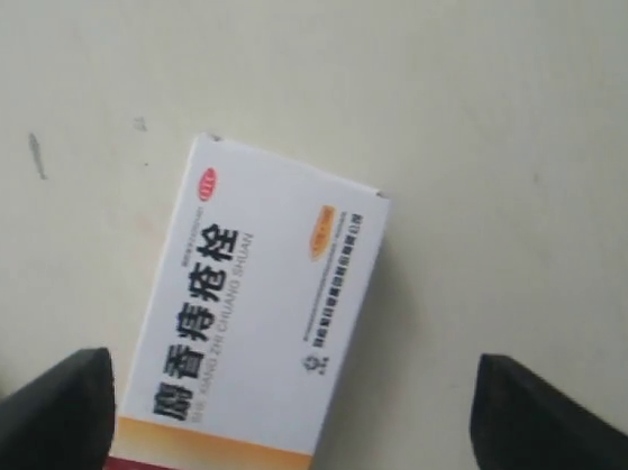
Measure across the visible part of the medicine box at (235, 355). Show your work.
True size ~ 5.7 cm
Edges: (142, 329), (335, 384)
Size in pixels = sqrt((335 - 142)**2 + (384 - 329)**2) = 201 px
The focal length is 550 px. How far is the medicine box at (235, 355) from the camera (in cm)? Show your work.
Distance from the camera = focal length * true size / size in pixels = 550 * 5.7 / 201 = 15.6 cm
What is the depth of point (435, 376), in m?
0.20
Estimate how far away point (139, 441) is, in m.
0.15
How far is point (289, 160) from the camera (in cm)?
15.1
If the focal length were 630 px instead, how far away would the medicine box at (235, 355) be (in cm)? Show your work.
Distance from the camera = focal length * true size / size in pixels = 630 * 5.7 / 201 = 17.9 cm
